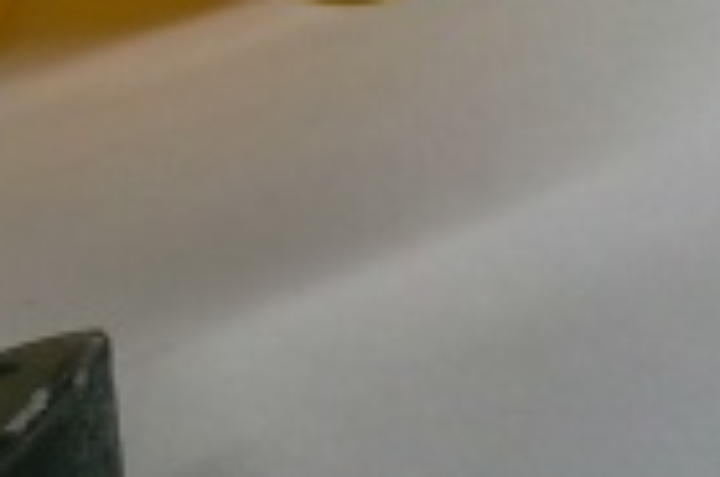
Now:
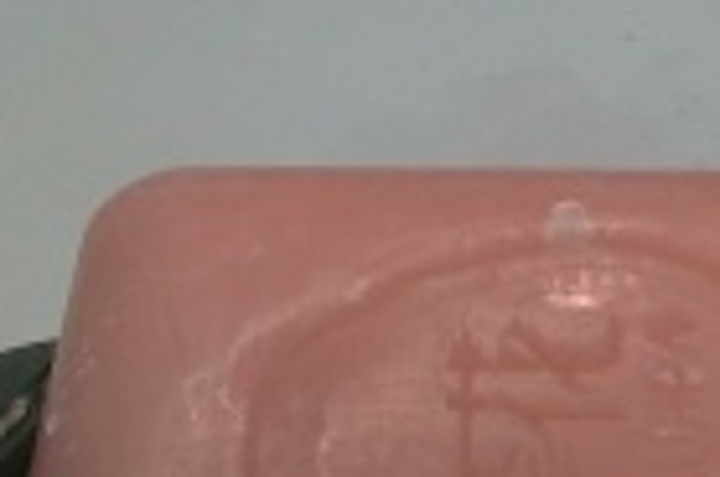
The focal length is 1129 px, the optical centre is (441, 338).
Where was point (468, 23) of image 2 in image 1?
out of view
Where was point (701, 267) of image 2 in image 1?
out of view
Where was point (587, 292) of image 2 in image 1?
out of view
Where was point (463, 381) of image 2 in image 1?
out of view
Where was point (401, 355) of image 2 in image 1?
out of view
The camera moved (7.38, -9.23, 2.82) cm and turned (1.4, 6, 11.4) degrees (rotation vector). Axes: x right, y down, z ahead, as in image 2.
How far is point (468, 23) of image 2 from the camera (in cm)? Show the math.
Match in image 1: out of view, so can't triangulate
Depth ≈ 16.7 cm
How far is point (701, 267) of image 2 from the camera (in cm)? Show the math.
Match in image 1: out of view, so can't triangulate
Depth ≈ 8.0 cm
